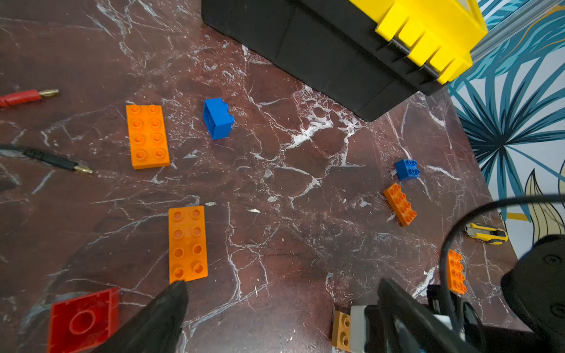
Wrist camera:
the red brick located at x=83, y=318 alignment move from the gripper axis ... left 0.143 m / down 0.062 m
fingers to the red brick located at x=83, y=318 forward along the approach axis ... 0.021 m
